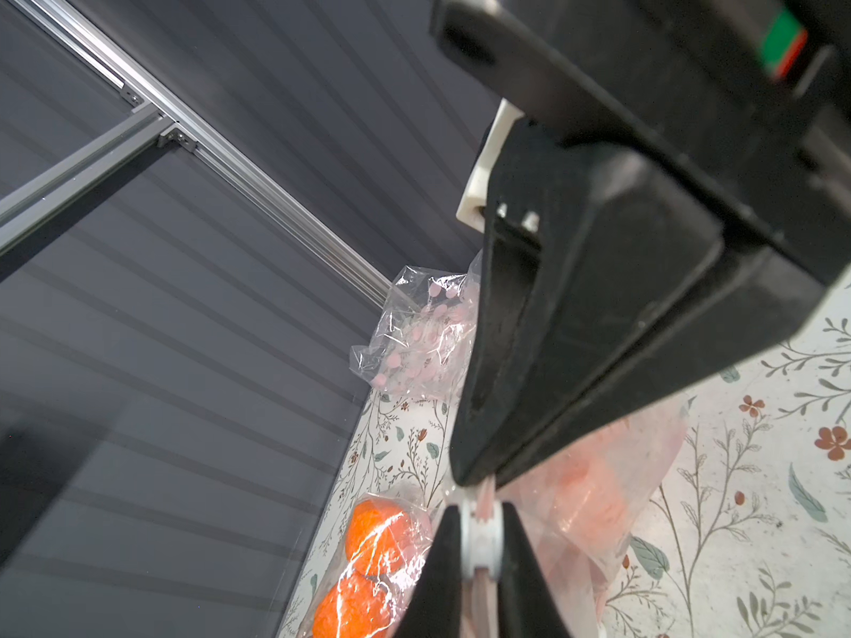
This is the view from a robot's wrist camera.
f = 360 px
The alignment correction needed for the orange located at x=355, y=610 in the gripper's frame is 11 centimeters to the left and 27 centimeters down.
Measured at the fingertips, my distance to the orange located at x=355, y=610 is 31 centimeters.
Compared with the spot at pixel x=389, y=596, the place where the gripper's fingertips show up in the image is higher.
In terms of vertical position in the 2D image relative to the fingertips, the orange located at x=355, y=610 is further down.
